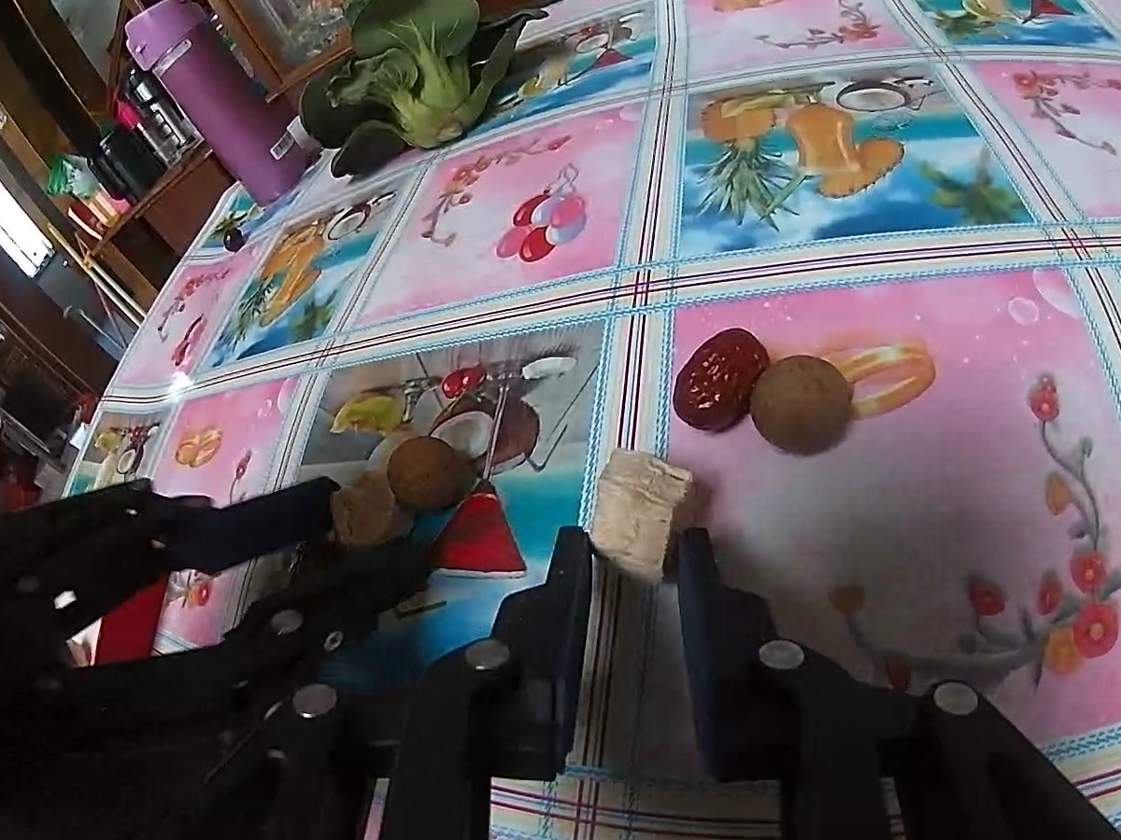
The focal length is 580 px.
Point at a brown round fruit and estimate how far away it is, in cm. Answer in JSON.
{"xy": [803, 399], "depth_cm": 12.3}
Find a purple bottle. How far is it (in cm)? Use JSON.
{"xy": [196, 74], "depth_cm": 29.9}
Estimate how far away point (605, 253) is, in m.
0.199
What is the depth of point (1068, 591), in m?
0.093
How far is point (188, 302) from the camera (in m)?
0.351
